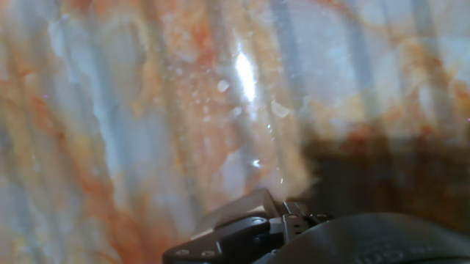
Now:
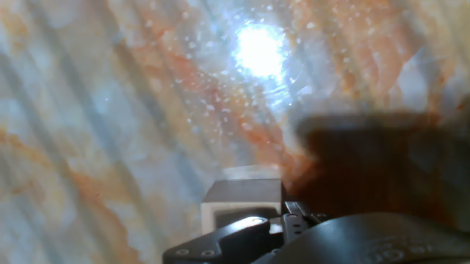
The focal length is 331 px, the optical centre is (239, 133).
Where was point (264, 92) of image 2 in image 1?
[106, 149]
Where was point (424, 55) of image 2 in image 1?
[248, 150]
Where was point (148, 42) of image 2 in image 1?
[13, 78]
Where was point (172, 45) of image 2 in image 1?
[32, 86]
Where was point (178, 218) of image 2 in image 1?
[8, 245]
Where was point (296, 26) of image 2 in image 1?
[144, 97]
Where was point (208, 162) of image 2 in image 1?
[44, 200]
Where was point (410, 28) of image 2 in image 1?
[241, 124]
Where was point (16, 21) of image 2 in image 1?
out of view
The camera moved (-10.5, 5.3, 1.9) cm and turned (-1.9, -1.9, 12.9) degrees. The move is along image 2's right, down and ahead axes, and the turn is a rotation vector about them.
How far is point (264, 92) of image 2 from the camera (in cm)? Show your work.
Same point in image 1: (106, 149)
Lens distortion: small
With the camera's turn undone = (106, 149) rotated by (1.9, 1.9, -12.9) degrees = (124, 166)
Parallax in x = 124 - 264 = -140 px
Pixels from centre = 124 - 239 = -115 px
Depth = (focal length * move right - pixels from centre * move ahead) / parallax = (331 * (-10.5) - (-115) * 1.9) / (-140) = (-3475.5 - (-218.5)) / (-140) = -3257 / (-140) = 23.3 cm
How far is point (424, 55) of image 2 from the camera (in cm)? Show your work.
Same point in image 1: (248, 150)
Lens distortion: small
With the camera's turn undone = (248, 150) rotated by (1.9, 1.9, -12.9) degrees = (261, 135)
Parallax in x = 261 - 424 = -163 px
Pixels from centre = 261 - 239 = 22 px
Depth = (focal length * move right - pixels from centre * move ahead) / parallax = (331 * (-10.5) - 22 * 1.9) / (-163) = (-3475.5 - 41.8) / (-163) = -3517.3 / (-163) = 21.6 cm
